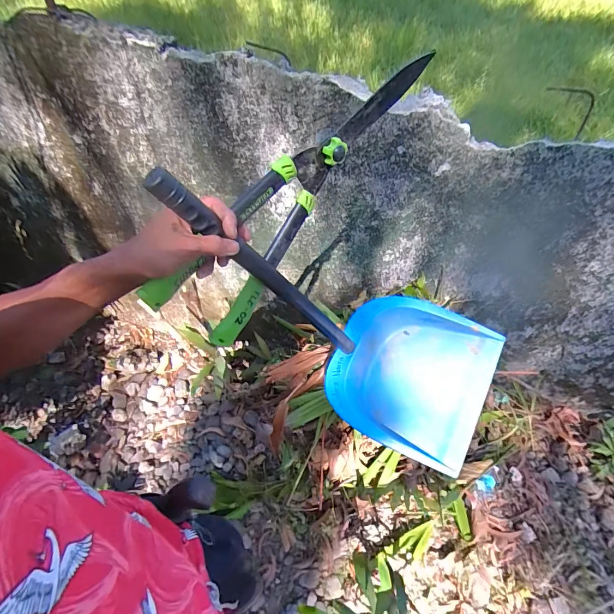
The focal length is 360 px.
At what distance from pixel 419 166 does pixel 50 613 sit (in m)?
1.088

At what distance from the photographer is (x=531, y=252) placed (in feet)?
3.634

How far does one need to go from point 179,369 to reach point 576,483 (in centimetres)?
164.6

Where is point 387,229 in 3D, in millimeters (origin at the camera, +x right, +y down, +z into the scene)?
(264, -253, 1171)

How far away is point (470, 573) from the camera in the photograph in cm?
109.9

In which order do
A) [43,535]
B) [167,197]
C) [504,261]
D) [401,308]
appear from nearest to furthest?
[43,535]
[167,197]
[401,308]
[504,261]

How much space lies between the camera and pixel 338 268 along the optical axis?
51.98 inches

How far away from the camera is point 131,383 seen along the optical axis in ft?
5.252

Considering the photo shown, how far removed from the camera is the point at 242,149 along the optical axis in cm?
106.2

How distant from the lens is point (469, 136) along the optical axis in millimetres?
938

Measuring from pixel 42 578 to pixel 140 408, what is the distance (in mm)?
1453

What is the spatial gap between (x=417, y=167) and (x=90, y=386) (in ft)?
5.212

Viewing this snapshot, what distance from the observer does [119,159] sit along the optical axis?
114.9 centimetres

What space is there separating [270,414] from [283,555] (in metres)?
0.473

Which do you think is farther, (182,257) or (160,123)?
(160,123)

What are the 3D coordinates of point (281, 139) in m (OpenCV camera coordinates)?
(-0.074, -0.477, 1.021)

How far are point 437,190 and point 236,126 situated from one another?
1.972 feet

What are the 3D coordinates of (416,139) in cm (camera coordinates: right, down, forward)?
(29.2, -44.4, 95.5)

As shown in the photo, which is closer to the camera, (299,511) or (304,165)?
(304,165)

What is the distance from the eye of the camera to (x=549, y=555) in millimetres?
1139

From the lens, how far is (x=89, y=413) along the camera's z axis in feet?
4.908

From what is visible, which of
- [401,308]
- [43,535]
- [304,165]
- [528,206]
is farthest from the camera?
[528,206]
